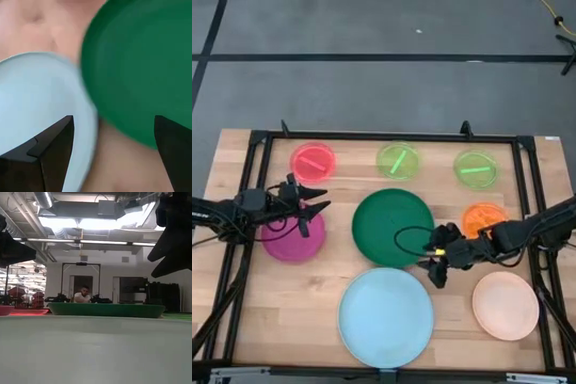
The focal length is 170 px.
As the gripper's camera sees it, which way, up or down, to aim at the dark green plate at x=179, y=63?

Go up to aim at the dark green plate at x=179, y=63.

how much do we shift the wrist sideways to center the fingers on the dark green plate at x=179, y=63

About 3.4 in to the right.

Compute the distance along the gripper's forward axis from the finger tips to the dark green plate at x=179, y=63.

Still 4.6 in.

